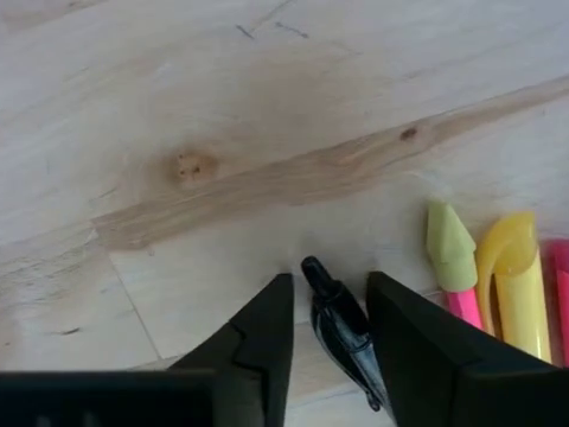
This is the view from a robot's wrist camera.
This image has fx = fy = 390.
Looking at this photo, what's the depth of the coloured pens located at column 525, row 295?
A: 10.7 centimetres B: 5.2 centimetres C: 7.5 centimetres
A

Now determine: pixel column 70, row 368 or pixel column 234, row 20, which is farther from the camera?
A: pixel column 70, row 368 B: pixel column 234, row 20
A

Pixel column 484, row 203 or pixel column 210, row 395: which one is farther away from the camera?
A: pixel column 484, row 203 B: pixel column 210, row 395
A

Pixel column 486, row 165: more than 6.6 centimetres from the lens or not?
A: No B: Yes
B

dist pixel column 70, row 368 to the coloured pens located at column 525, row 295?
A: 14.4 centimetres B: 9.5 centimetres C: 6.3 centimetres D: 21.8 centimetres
A

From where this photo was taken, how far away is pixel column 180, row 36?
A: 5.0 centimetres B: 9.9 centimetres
B

